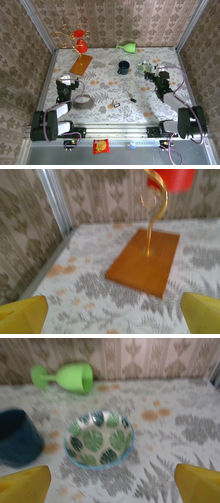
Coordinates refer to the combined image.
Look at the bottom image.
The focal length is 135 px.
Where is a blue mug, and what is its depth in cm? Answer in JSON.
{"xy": [17, 438], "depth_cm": 21.6}
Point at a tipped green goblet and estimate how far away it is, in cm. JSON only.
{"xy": [70, 376], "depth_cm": 37.9}
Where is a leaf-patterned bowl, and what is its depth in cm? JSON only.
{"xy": [99, 440], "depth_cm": 28.3}
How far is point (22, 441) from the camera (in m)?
0.23
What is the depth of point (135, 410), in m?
0.35
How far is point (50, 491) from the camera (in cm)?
22.8
